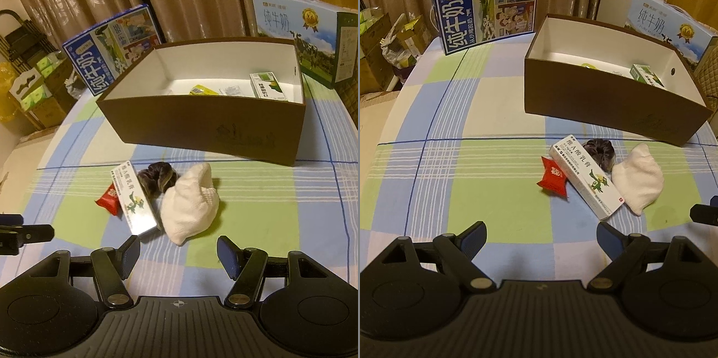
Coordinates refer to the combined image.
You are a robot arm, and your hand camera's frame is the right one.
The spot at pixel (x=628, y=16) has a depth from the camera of 452 mm.
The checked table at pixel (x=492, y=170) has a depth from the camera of 310 mm.
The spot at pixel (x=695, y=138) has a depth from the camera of 372 mm.
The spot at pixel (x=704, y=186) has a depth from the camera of 316 mm.
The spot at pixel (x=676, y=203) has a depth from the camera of 298 mm.
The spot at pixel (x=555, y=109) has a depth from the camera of 344 mm.
